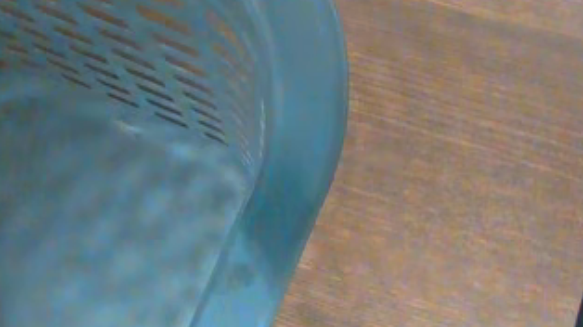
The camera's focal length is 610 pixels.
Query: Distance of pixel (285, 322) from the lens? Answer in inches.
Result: 16.2 inches.
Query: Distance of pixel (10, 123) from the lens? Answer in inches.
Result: 16.6 inches.
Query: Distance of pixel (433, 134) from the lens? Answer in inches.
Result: 16.9 inches.
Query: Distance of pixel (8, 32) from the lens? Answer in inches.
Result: 13.6 inches.
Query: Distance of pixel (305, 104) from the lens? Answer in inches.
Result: 5.6 inches.
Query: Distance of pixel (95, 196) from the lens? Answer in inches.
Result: 16.1 inches.
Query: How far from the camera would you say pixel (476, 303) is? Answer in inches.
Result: 16.0 inches.
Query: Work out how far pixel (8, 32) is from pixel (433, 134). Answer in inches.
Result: 11.2 inches.
